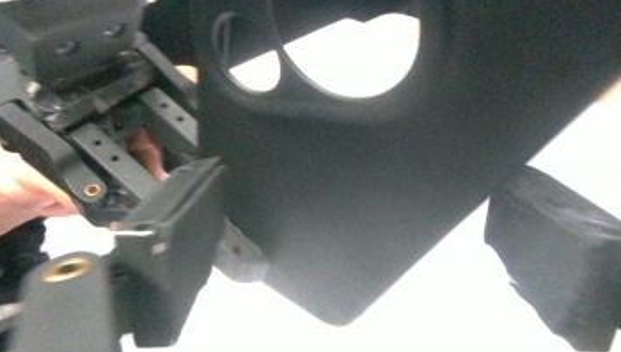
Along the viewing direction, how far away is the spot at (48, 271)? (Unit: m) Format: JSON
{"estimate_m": 0.082}

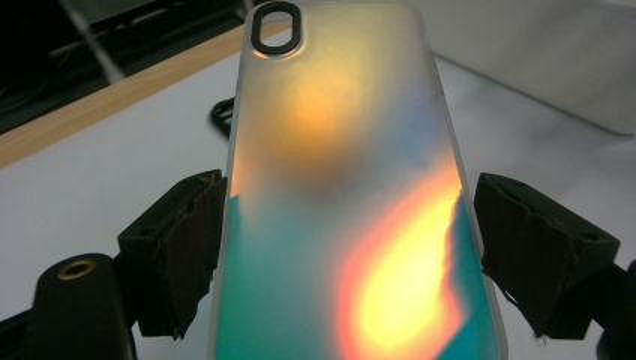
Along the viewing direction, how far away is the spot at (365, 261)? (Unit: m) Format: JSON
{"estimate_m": 0.079}

